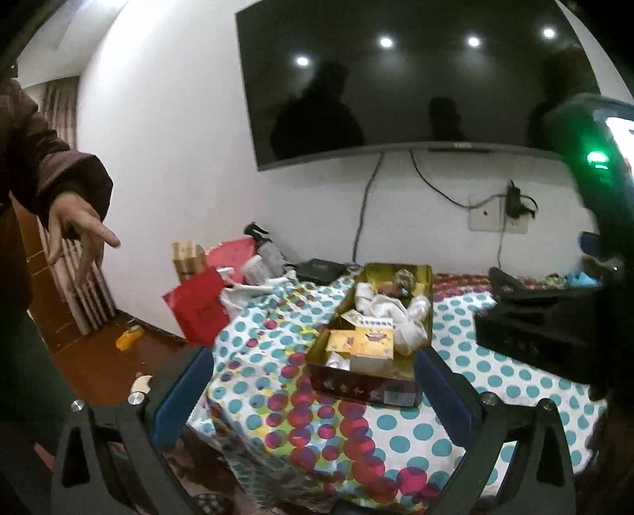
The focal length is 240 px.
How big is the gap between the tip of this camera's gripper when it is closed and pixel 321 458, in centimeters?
18.2

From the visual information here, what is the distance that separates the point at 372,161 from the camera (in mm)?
533

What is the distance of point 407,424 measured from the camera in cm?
22.9

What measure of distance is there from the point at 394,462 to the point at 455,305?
344 mm

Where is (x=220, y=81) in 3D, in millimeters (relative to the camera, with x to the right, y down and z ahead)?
(-302, -628, 568)

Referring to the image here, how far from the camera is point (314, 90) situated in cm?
41.6

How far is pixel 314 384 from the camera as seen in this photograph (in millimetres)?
298

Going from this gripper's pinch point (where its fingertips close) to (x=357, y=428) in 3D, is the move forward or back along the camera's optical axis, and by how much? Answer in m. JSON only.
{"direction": "forward", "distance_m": 0.108}

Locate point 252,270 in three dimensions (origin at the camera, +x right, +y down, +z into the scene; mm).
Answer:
(-156, -9, 614)

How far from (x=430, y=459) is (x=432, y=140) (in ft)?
1.663

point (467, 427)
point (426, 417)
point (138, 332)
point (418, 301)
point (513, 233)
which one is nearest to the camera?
point (467, 427)

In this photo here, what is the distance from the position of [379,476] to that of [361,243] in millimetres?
545

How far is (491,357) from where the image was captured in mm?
282

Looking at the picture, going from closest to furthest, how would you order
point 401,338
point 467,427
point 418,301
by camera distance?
point 467,427, point 401,338, point 418,301

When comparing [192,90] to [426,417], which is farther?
[192,90]

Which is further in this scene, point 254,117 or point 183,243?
point 183,243

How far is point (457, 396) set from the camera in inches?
2.58

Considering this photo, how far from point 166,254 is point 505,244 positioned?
133.2 cm

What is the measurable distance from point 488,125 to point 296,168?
490mm

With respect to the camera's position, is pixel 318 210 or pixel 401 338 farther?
pixel 318 210

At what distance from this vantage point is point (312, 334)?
1.399 feet

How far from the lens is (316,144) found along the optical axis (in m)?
0.475

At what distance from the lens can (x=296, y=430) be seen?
248mm

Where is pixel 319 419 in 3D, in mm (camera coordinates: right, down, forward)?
(9, 178, 259)

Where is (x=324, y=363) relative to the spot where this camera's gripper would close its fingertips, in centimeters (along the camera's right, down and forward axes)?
(1.7, 9.5, 20.5)

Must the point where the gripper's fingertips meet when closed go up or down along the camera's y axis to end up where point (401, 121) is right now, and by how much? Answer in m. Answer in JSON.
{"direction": "up", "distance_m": 0.333}

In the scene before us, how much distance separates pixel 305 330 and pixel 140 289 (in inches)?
58.90
